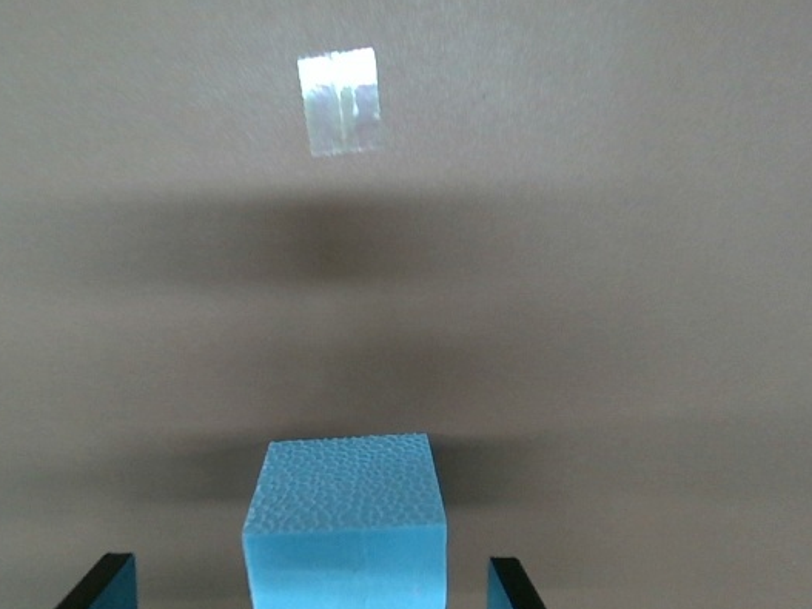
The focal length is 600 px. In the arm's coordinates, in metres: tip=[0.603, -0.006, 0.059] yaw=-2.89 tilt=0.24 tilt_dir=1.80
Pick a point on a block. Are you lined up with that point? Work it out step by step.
Block: pixel (350, 560)
Where the gripper would land: (316, 536)
Offset right in the picture ~ 0.009 m
Offset up in the picture ~ -0.008 m
Picture right, in the arm's axes = (cos(yaw), sin(yaw)) = (cos(-2.89), sin(-2.89)) = (-0.969, -0.249)
Picture up, in the arm's axes = (-sin(yaw), cos(yaw)) = (0.249, -0.969)
Move = offset right * picture right + offset up * picture up = 0.009 * (-0.969, -0.249) + (-0.008) * (0.249, -0.969) = (-0.011, 0.006) m
Target = tip + move = (0.603, -0.006) + (-0.011, 0.006) = (0.592, 0.000) m
Distance to move = sqrt((-0.011)**2 + 0.006**2) = 0.013 m
Lined up (within 0.02 m)? 0.013 < 0.02, so yes
